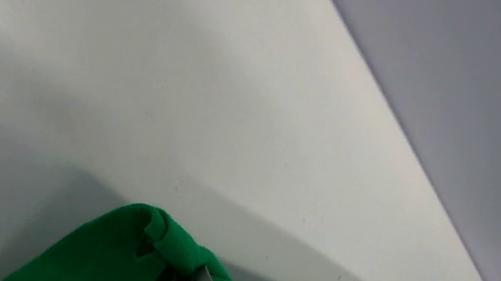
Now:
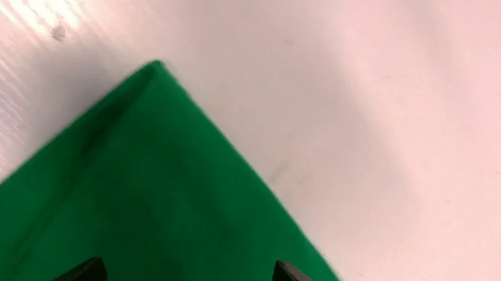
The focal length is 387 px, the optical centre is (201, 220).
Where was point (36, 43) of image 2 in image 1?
out of view
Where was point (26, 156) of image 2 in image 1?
out of view
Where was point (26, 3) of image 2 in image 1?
out of view
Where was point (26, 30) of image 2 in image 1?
out of view
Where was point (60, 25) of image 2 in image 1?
out of view
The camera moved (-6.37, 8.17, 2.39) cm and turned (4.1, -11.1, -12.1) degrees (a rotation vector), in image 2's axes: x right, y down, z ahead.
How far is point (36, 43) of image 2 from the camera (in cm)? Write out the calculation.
Same point in image 1: out of view, so can't triangulate
Estimated depth ~ 15.6 cm
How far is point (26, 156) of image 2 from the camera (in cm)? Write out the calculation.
Same point in image 1: out of view, so can't triangulate
Estimated depth ~ 16.8 cm
